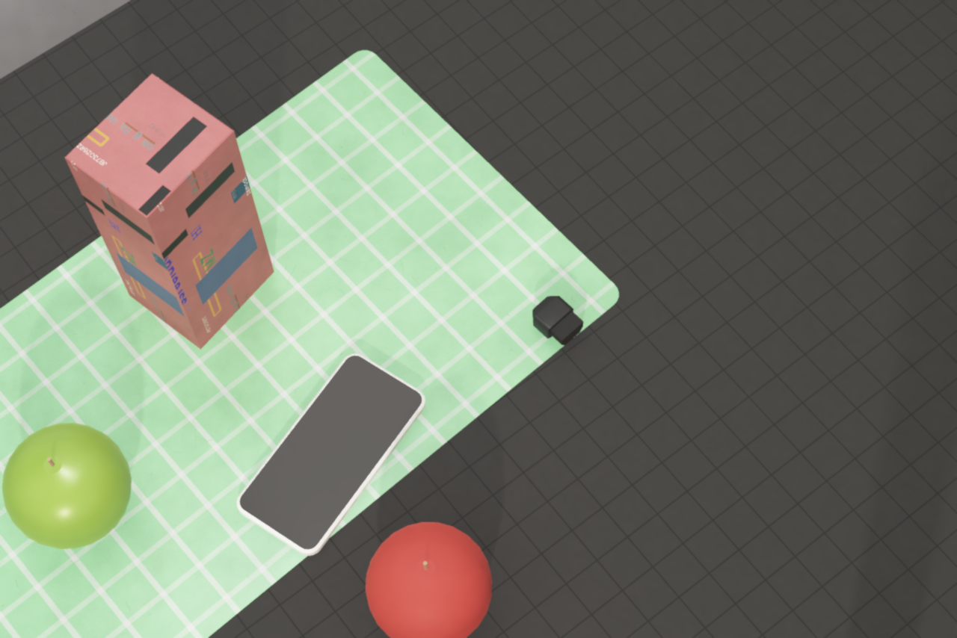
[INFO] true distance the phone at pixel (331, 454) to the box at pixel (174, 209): 0.213 m
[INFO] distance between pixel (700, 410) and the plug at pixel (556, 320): 0.120 m
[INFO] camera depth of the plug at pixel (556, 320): 1.183 m
